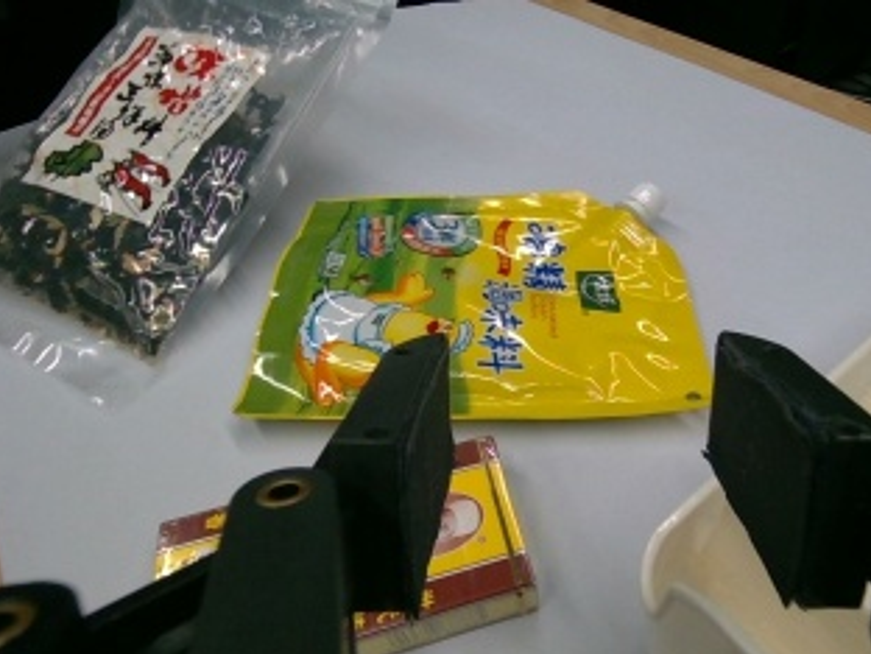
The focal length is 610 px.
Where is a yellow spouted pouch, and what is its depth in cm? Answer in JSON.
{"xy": [529, 272], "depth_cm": 30.6}
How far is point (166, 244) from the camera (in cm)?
31.2
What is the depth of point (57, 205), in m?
0.330
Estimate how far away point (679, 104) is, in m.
0.435
